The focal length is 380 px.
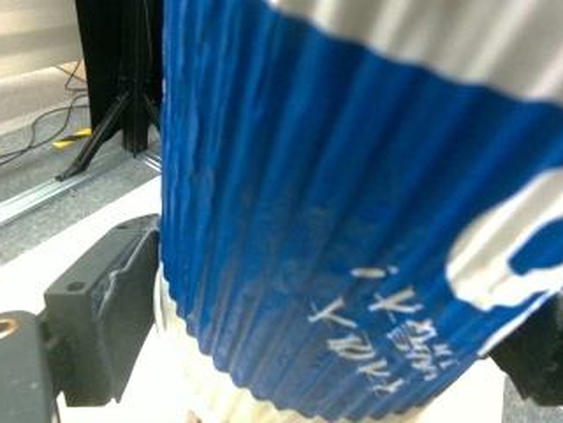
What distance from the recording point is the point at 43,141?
159.3 cm

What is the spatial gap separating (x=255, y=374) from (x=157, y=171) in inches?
66.32

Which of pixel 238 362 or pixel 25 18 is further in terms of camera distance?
pixel 25 18

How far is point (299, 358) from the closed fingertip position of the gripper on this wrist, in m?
0.055

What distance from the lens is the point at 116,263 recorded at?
0.075 m

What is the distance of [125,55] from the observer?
54.48 inches

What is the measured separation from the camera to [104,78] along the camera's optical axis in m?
1.402

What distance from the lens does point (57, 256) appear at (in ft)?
1.567

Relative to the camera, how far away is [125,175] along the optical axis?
1.578 meters

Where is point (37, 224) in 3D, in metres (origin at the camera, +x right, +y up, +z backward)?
(-0.839, -0.045, -1.276)

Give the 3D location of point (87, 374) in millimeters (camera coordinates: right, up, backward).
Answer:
(-36, -30, -70)

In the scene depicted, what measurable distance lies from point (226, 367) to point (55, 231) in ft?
4.705

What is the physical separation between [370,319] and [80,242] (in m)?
0.532

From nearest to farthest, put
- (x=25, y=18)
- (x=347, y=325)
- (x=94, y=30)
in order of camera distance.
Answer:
(x=347, y=325) < (x=94, y=30) < (x=25, y=18)

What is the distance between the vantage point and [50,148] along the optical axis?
5.161 feet

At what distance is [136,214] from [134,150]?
1.225 meters

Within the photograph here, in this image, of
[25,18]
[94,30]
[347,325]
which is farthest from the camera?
[25,18]

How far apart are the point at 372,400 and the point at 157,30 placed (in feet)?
5.044

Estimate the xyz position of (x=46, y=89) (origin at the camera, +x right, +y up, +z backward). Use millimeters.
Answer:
(-1181, 615, -1865)

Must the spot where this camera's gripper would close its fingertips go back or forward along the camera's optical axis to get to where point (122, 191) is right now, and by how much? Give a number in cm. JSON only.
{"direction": "forward", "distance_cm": 139.1}

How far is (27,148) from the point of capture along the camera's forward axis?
1534 millimetres

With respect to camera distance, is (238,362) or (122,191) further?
(122,191)

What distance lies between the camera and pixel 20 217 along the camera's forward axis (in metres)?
1.274

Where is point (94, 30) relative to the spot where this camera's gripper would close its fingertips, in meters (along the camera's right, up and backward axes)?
(-0.626, 0.605, -1.120)

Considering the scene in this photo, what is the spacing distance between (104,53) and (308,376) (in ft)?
5.019

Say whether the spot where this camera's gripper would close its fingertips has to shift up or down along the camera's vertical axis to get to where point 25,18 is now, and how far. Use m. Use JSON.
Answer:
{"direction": "up", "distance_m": 0.750}

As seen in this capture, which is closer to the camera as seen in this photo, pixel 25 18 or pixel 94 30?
pixel 94 30
